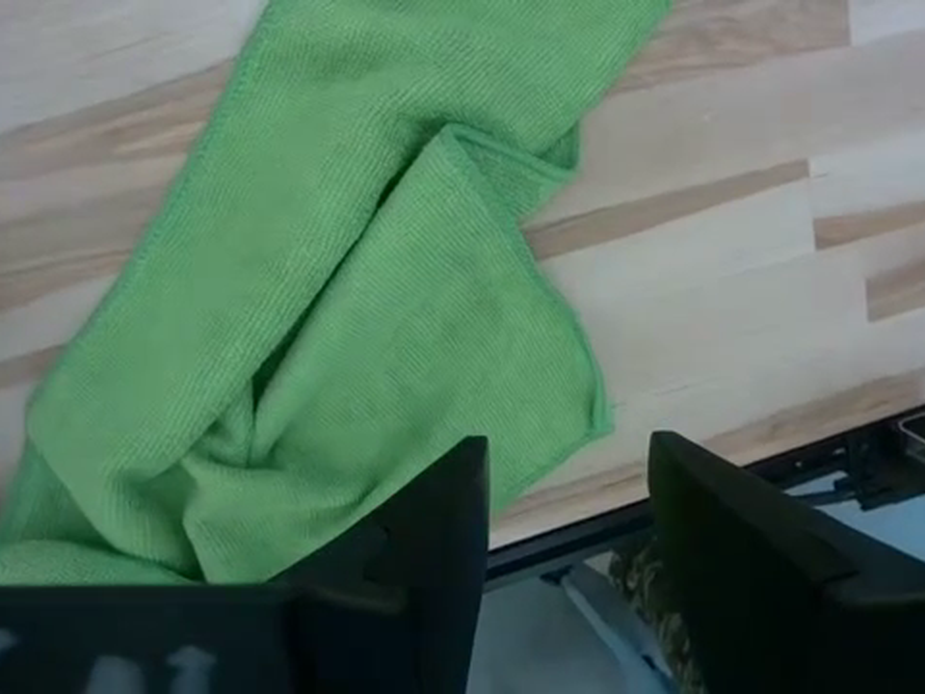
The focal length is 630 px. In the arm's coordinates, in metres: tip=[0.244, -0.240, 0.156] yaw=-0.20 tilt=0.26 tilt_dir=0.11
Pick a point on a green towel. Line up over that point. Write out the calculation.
Green towel: pixel (330, 328)
Spot straight below the gripper: (445, 304)
Error right in the picture ≈ -0.044 m
Error up in the picture ≈ -0.005 m
Picture right, in the arm's axes = (cos(yaw), sin(yaw)) = (cos(-0.20), sin(-0.20)) = (0.980, -0.199)
Picture up, in the arm's axes = (-sin(yaw), cos(yaw)) = (0.199, 0.980)
Move = error right × picture right + error up × picture up = -0.044 × (0.980, -0.199) + (-0.005) × (0.199, 0.980) = (-0.044, 0.004) m
Goal = tip + move = (0.244, -0.240) + (-0.044, 0.004) = (0.200, -0.236) m
Distance to move = √((-0.044)² + 0.004²) = 0.044 m
Lined up before the move (within 0.02 m)? 0.044 ≥ 0.02, so no
